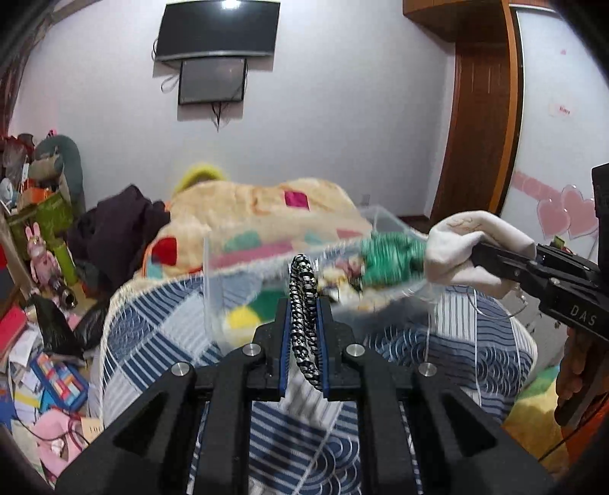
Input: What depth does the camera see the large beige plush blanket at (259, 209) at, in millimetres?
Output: The depth is 721 millimetres.
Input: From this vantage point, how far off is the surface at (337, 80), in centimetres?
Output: It's 133.8 centimetres away.
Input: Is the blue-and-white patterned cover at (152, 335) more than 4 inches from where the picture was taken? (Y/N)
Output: Y
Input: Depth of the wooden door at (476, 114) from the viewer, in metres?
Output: The camera is 1.443 metres from the wooden door at (476, 114).
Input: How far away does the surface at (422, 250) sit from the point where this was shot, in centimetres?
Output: I'd estimate 22.4 centimetres.
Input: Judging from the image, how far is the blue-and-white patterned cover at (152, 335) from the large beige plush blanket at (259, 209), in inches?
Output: Around 21.5 inches, point to point.
